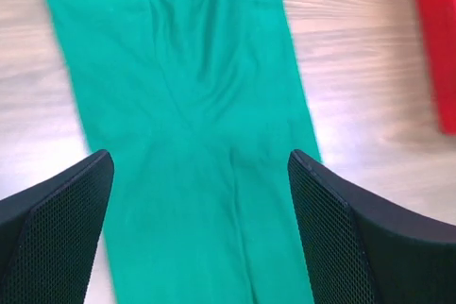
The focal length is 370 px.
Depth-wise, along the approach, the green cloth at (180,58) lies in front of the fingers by 206 millimetres.
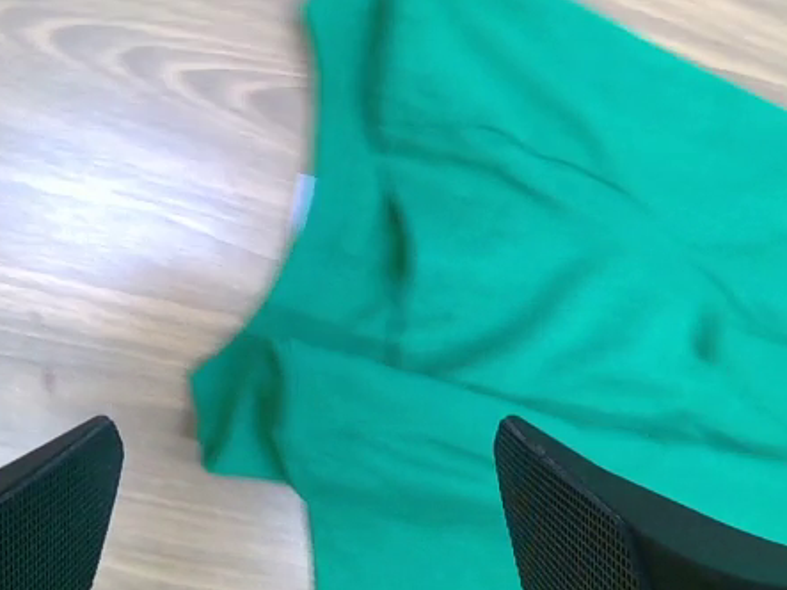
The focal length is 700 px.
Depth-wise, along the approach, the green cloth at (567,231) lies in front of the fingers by 165 millimetres.
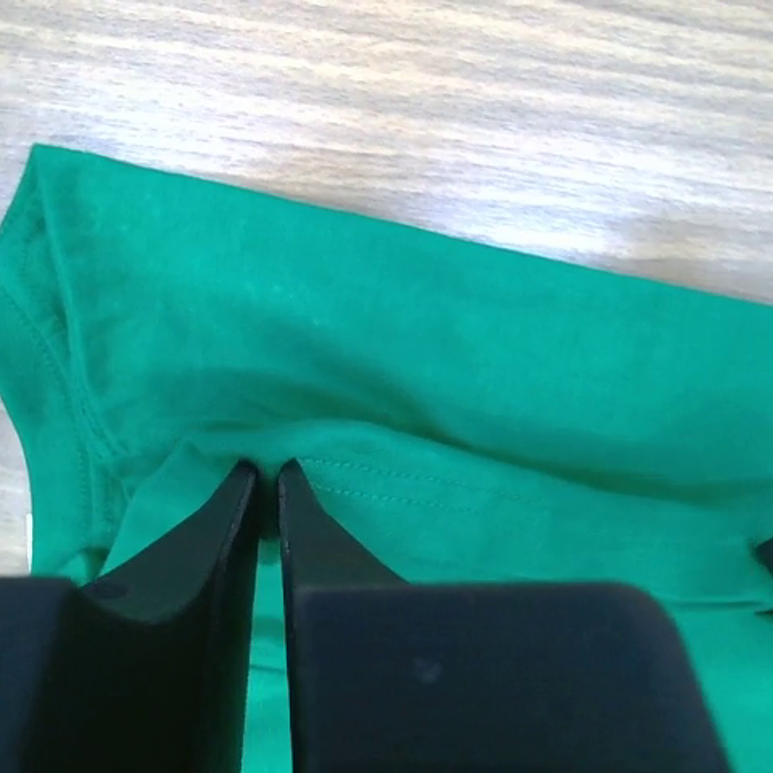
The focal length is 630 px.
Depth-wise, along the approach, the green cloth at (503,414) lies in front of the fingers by 43 millimetres.
